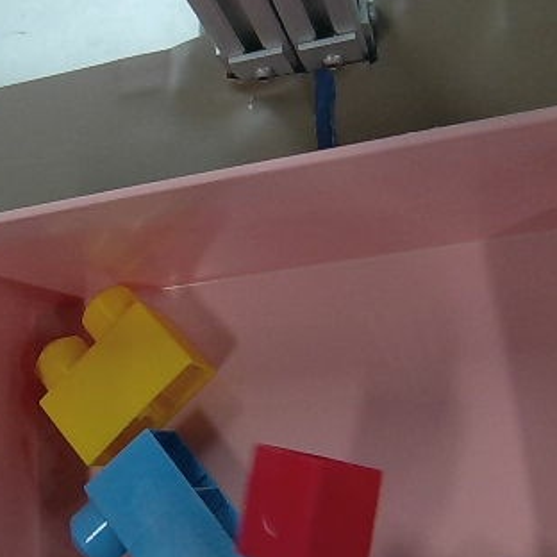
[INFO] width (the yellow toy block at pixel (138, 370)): 0.066 m
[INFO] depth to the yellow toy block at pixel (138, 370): 0.347 m
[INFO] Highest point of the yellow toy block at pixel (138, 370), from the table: 0.035 m
